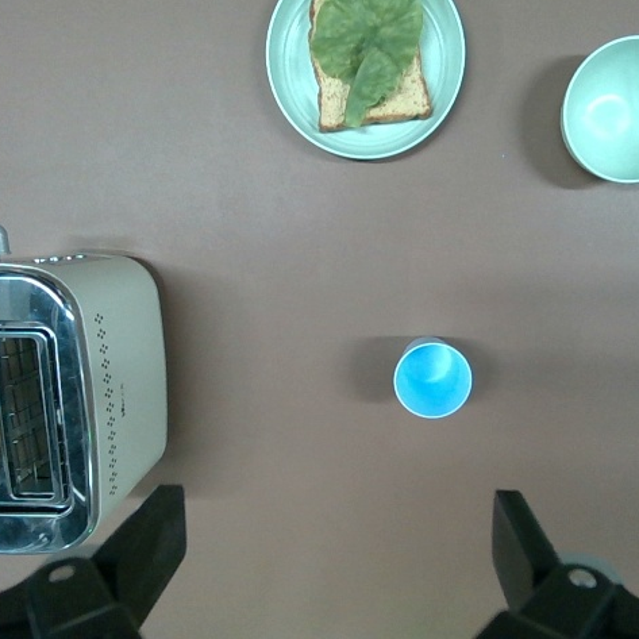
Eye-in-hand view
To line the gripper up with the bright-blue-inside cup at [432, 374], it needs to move 0.077 m to the right.
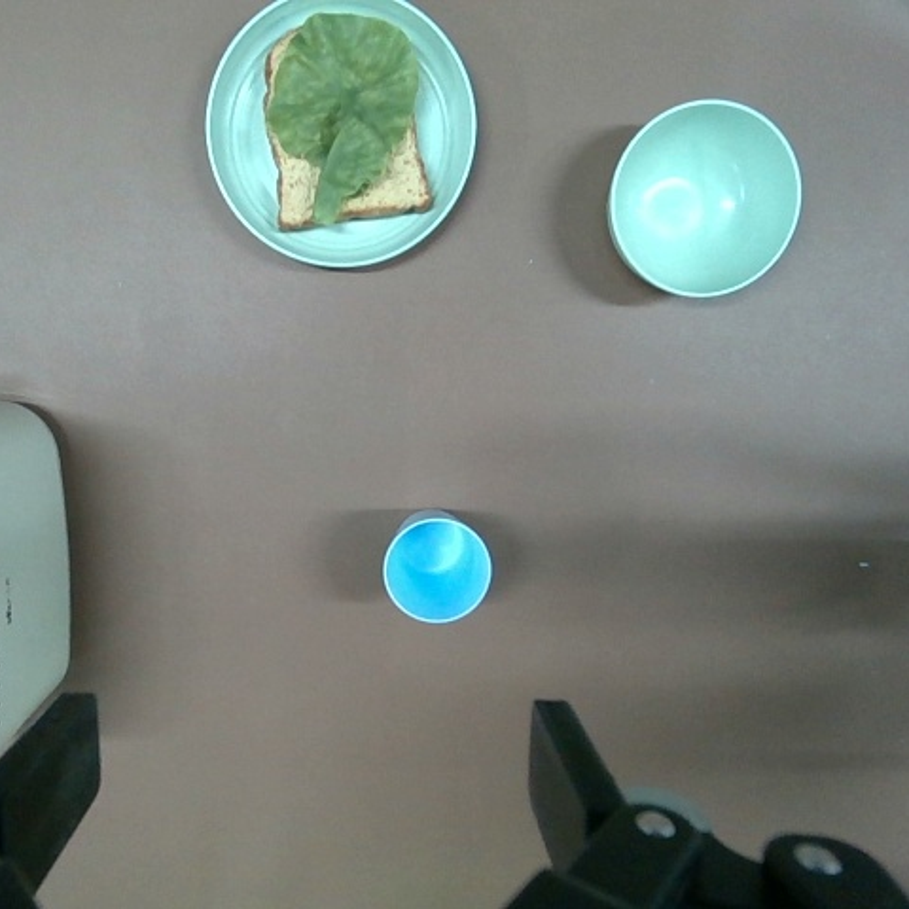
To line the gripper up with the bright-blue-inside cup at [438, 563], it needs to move 0.072 m to the right.
